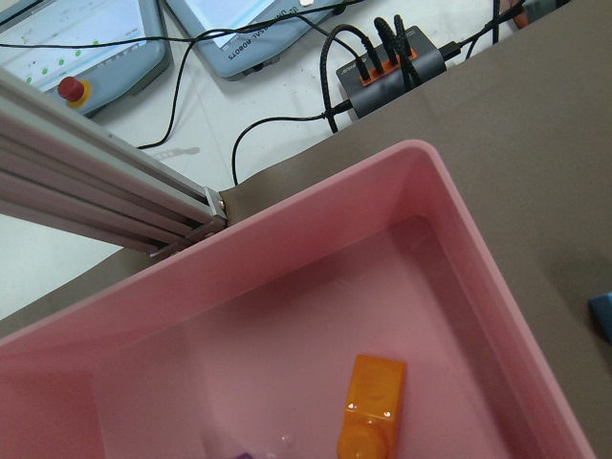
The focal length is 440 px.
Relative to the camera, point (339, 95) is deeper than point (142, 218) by 17.5 cm.
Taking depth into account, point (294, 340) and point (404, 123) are 17.9 cm apart.
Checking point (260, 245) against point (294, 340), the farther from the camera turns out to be point (294, 340).
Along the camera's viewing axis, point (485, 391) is 27.2 cm out.
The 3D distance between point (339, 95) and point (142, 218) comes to 26.3 cm.
